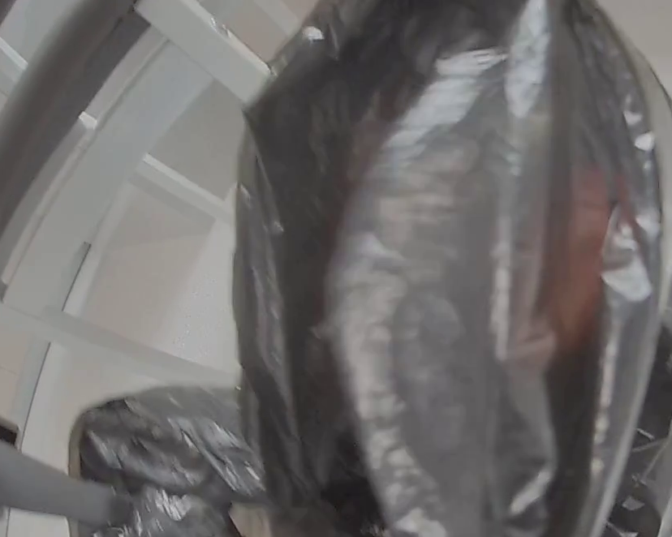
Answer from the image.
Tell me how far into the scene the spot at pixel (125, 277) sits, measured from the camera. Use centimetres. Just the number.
147.0
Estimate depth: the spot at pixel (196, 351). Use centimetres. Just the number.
88.8
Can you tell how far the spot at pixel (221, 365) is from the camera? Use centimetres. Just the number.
80.4
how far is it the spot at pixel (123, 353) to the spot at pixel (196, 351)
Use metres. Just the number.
0.426
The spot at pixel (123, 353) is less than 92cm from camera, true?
yes
